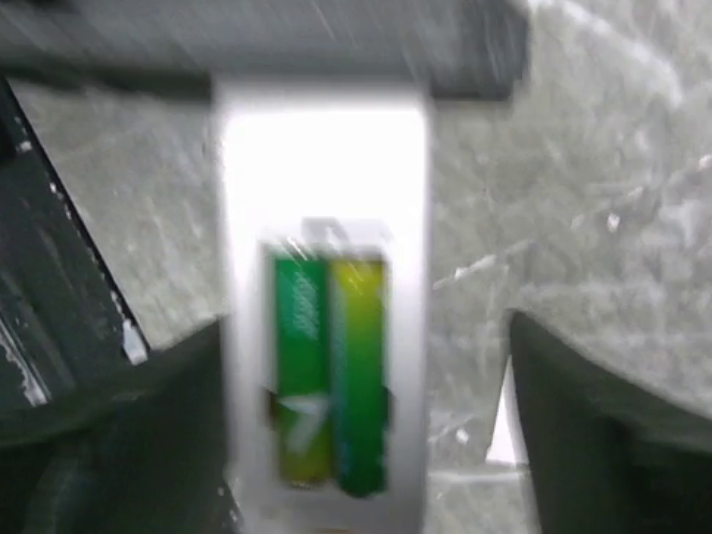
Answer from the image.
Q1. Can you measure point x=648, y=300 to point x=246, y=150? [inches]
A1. 10.6 in or so.

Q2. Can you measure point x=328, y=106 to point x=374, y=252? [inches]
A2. 1.0 in or so.

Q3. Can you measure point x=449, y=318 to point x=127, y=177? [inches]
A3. 7.3 in or so.

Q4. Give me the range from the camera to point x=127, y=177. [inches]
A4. Maybe 12.2 in.

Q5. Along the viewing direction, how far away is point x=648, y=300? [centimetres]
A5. Roughly 30.1 cm.

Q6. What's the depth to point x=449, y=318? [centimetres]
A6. About 31.1 cm.

